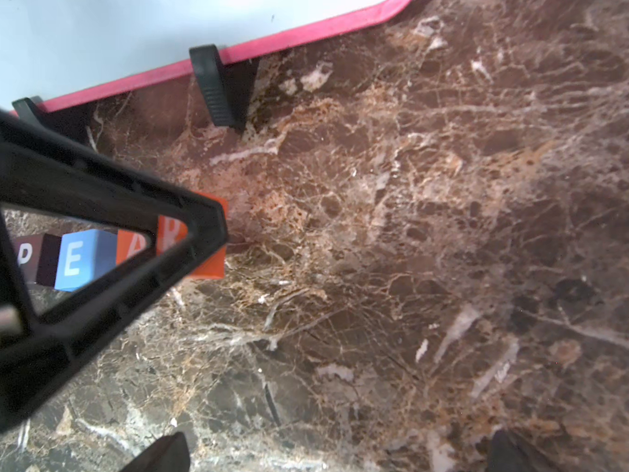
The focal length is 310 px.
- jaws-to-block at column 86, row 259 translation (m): left 0.135, up 0.020 and forward 0.091
